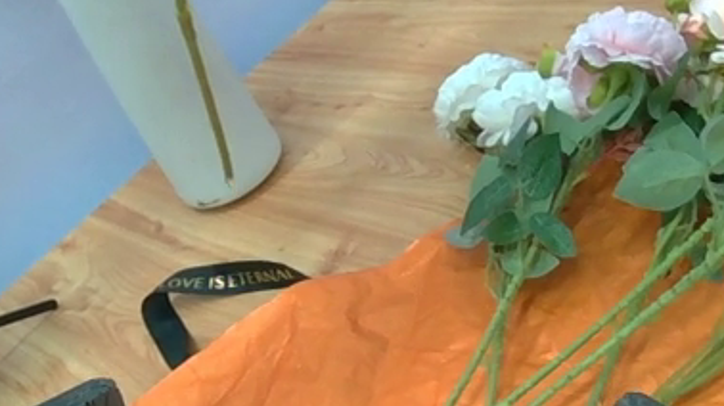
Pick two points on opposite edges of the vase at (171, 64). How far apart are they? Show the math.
Physical span ≈ 8.5 cm
Endpoints: (117, 98), (211, 40)
Span in the image = √((211 − 117)² + (98 − 40)²) = 110 px
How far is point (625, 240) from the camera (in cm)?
48.5
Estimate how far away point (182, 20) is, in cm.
60.7
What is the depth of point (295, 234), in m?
0.624
